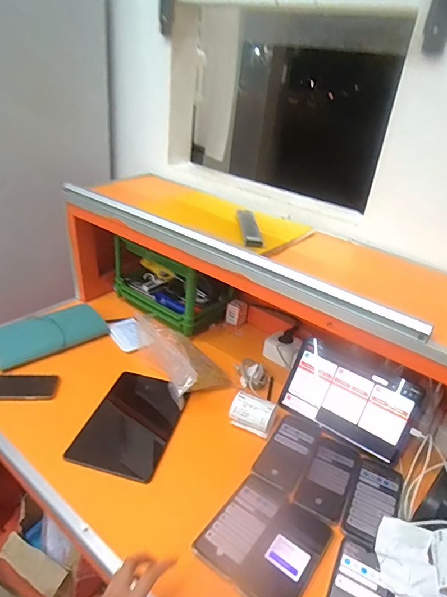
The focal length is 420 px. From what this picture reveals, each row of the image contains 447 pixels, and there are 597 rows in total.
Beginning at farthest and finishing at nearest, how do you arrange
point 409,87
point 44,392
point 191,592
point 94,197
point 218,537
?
point 94,197 > point 44,392 > point 409,87 > point 218,537 > point 191,592

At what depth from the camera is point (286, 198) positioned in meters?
1.116

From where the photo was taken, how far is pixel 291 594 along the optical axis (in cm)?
59.4

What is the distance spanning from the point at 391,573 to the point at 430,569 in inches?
2.13

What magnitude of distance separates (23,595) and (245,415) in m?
0.999

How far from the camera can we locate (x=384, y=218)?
925 mm

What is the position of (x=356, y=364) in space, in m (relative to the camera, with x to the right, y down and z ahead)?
(0.270, 0.134, 0.858)

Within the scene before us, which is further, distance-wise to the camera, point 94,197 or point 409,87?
point 94,197

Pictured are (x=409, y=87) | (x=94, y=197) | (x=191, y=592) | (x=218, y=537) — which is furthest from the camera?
(x=94, y=197)

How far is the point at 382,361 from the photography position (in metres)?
0.914

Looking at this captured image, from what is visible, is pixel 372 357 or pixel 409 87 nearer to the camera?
pixel 409 87

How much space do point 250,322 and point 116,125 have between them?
2.619 feet

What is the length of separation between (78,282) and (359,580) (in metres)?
0.963

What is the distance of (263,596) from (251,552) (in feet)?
0.193

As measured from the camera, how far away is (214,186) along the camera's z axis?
1.218m

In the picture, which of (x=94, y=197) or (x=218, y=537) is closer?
(x=218, y=537)

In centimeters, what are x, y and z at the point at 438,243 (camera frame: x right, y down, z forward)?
(44.5, -11.3, 87.5)

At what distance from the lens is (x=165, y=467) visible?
2.812 ft

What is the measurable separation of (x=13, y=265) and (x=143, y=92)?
2.343 feet

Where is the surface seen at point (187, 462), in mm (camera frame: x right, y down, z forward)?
(-74, 337, 871)

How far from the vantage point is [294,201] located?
3.608ft

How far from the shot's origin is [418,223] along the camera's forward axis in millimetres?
888

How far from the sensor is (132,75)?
53.11 inches
